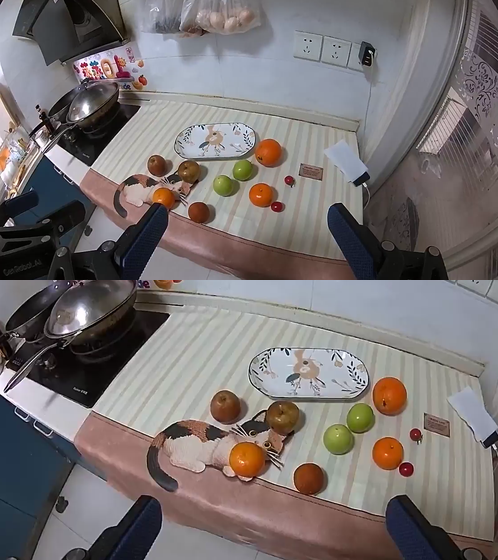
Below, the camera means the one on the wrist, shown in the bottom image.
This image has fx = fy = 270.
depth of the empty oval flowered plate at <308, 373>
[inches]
approximately 25.3 in
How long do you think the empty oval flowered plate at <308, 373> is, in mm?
approximately 284 mm
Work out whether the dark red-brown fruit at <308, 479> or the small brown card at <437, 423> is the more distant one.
the small brown card
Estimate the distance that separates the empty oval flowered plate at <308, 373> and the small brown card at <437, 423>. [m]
approximately 0.335 m
